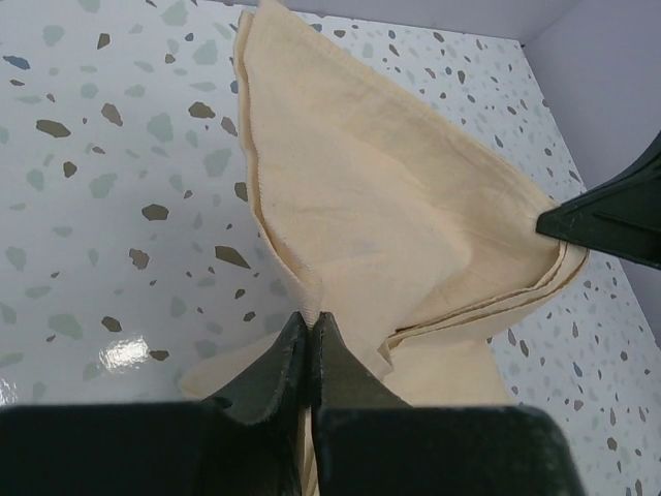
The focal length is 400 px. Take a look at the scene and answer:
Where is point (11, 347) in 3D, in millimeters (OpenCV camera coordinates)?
(-200, 59, 244)

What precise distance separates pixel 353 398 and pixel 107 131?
0.321 meters

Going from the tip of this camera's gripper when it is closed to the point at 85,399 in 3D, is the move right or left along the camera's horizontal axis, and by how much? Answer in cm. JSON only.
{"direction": "left", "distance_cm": 15.3}

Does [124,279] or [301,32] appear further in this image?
[124,279]

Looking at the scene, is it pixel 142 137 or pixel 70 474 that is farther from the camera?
pixel 142 137

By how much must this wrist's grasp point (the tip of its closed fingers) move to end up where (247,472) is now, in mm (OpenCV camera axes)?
(-3, 2, -100)

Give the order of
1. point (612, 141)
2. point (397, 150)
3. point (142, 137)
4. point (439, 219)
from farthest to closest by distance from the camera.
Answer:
point (612, 141), point (142, 137), point (439, 219), point (397, 150)

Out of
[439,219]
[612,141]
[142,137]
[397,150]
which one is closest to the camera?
[397,150]

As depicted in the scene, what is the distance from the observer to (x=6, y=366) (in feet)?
0.789

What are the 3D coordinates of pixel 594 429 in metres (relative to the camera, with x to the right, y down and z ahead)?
(0.322, 0.223, 0.499)

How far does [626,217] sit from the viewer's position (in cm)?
26.4

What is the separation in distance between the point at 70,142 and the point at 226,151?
0.117 m

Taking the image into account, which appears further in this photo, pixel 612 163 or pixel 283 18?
pixel 612 163

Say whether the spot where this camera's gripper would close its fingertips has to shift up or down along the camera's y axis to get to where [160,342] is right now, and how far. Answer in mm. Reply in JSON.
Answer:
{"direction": "down", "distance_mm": 41}

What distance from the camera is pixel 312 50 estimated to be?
0.199 meters

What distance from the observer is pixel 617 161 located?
2.173 feet

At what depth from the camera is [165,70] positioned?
0.350 metres

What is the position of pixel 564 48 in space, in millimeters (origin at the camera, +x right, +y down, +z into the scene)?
(395, -354, 693)

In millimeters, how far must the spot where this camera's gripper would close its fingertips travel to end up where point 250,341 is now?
186

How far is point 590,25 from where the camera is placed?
65.6cm

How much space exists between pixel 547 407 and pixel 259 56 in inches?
19.08

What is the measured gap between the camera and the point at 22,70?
29.3cm

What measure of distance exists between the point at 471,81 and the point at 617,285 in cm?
39.4

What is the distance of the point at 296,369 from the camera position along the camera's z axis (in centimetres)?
9.3

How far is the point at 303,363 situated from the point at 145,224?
0.251 metres

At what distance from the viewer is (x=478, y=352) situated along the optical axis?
1.374 feet

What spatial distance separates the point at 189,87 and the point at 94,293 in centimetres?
19.7
